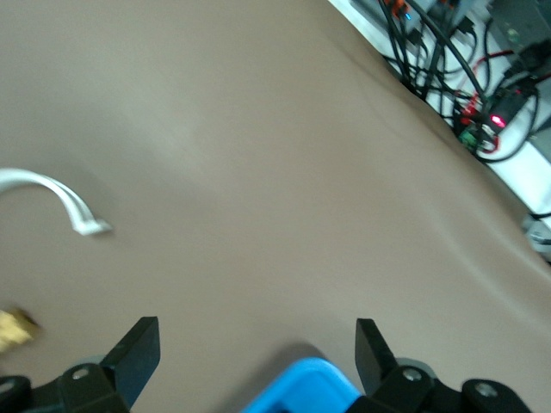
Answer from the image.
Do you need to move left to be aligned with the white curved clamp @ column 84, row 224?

yes

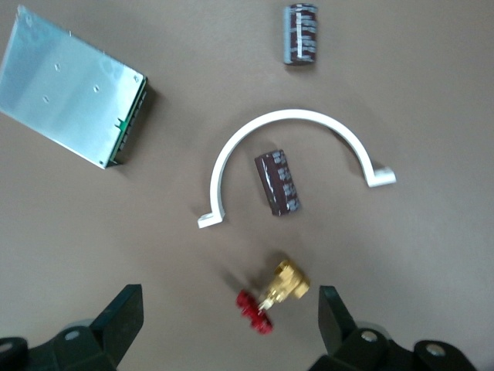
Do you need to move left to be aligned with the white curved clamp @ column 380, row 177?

no

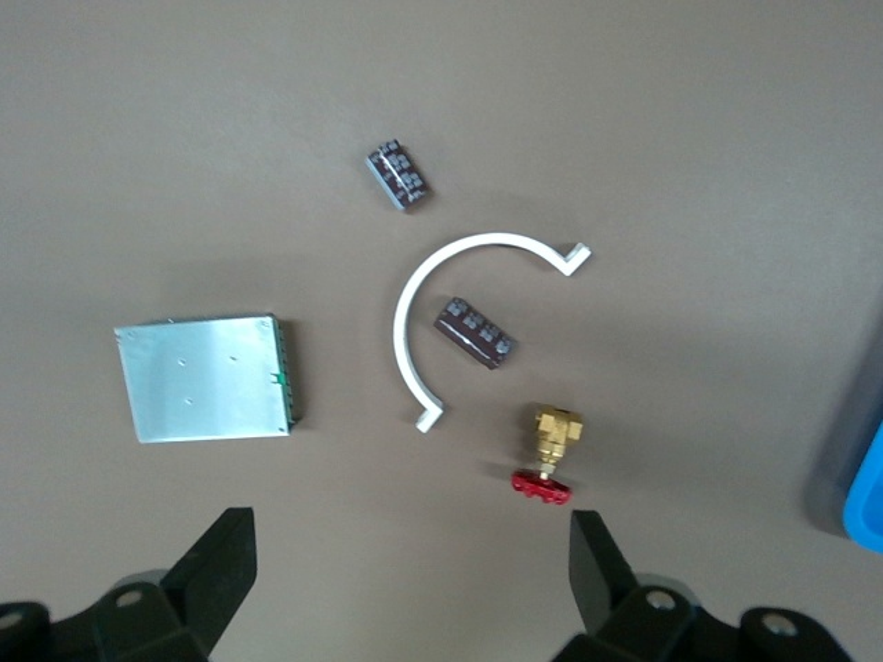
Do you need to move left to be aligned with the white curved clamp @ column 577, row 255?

no

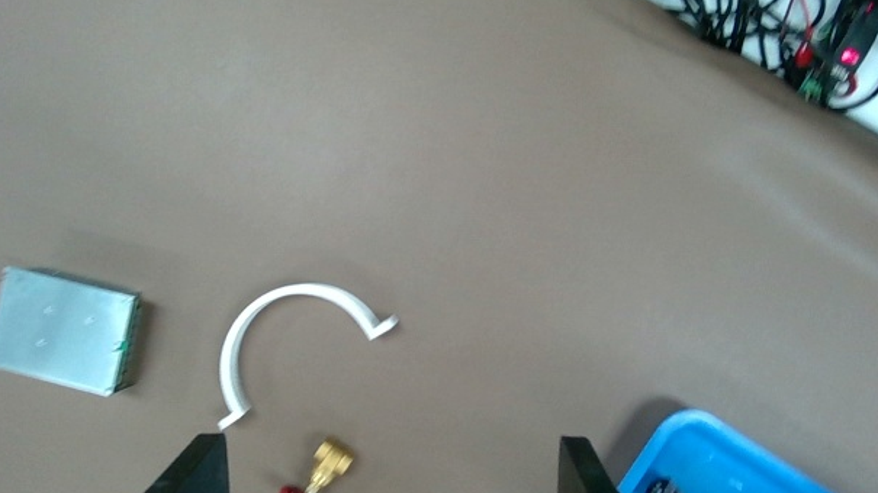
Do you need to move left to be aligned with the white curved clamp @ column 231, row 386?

yes

